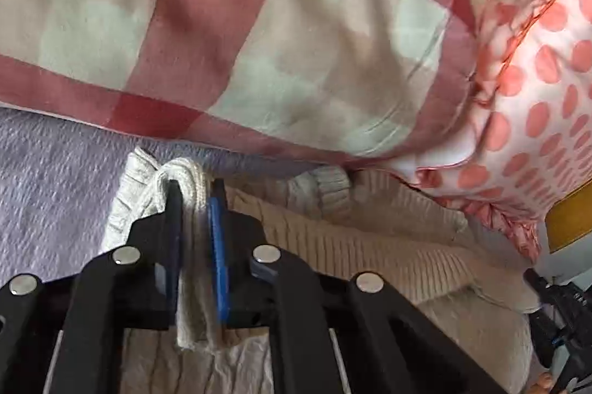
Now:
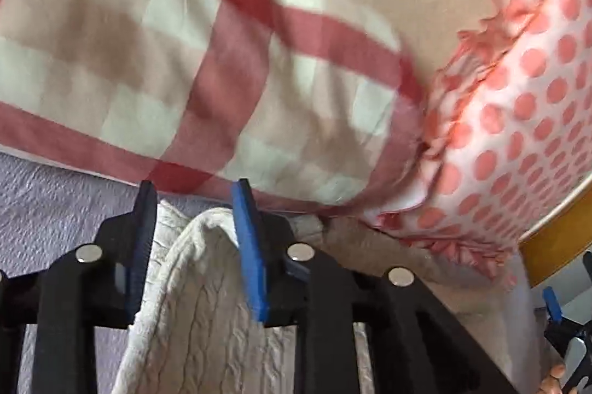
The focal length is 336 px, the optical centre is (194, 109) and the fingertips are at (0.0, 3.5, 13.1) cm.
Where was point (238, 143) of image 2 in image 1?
[235, 67]
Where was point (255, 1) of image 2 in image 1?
out of view
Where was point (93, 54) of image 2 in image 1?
out of view
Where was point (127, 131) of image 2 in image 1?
[72, 50]
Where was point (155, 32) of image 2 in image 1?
out of view
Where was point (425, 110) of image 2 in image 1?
[479, 42]
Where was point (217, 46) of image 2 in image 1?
out of view
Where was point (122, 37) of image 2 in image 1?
out of view
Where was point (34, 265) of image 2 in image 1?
out of view
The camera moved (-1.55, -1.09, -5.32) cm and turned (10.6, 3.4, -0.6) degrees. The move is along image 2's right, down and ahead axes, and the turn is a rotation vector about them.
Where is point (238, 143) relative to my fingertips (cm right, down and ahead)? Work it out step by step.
In image 1: (235, 67)
Lens distortion: small
Corrected for the turn = (235, 67) rotated by (-10.6, -3.4, 0.6) degrees = (215, 130)
Parallax in x = 215 - 238 = -23 px
Pixels from centre = 215 - 194 = 21 px
Depth = (focal length · move right - pixels from centre · move ahead) / parallax = (336 · (-1.55) - 21 · (-5.32)) / (-23) = (-520.8 - (-111.72)) / (-23) = -409.08 / (-23) = 17.8 cm
Right of the camera = (x - centre x) · depth / focal length = (238 - 194) · 17.8 / 336 = 2.3 cm
Down from the camera = (y - centre y) · depth / focal length = (143 - 109) · 17.8 / 336 = 1.8 cm
From the fingertips = (right, down, depth) - fingertips = (2.3, 1.8, 17.8) - (0.0, 3.5, 13.1) = (2.3, -1.7, 4.7) cm
If I closed now, would that point be between the fingertips? no
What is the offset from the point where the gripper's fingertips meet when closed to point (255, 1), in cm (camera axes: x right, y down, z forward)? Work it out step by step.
In image 1: out of view, so can't triangulate
Depth ≈ 17.8 cm
Right of the camera ≈ 3.4 cm
Down from the camera ≈ -6.0 cm
From the fingertips = (right, down, depth) - fingertips = (3.4, -6.0, 17.8) - (0.0, 3.5, 13.1) = (3.4, -9.5, 4.7) cm
If I closed now, would that point be between the fingertips? no
